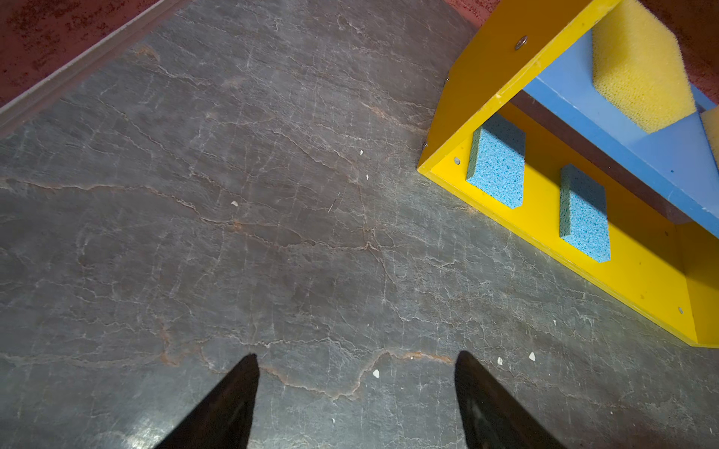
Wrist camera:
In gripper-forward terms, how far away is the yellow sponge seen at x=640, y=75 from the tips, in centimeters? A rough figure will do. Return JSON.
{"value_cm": 15}
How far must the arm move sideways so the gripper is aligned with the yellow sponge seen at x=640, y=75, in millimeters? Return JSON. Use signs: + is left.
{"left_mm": -217}
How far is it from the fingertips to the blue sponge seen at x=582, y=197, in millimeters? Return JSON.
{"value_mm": 431}
